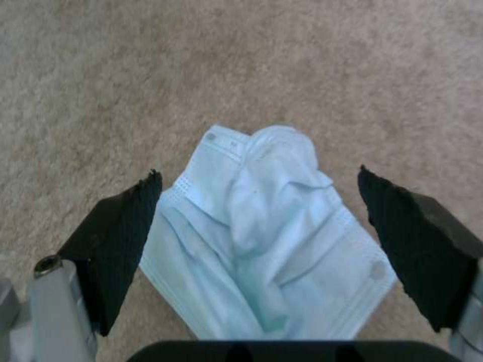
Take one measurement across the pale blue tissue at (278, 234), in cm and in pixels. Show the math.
Real size ~ 9.5 cm
Edges: (171, 305), (339, 195)
Size in the image = sqrt((339 - 171)**2 + (305 - 195)**2) = 201 px
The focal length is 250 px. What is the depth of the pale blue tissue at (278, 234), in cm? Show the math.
Distance from the camera = focal length * real size / size in the image = 250 * 9.5 / 201 = 11.8 cm
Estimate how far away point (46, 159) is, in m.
0.17
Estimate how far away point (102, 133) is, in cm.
16.8
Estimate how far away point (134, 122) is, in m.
0.17
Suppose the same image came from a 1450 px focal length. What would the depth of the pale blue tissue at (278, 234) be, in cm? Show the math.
Distance from the camera = focal length * real size / size in the image = 1450 * 9.5 / 201 = 68.5 cm
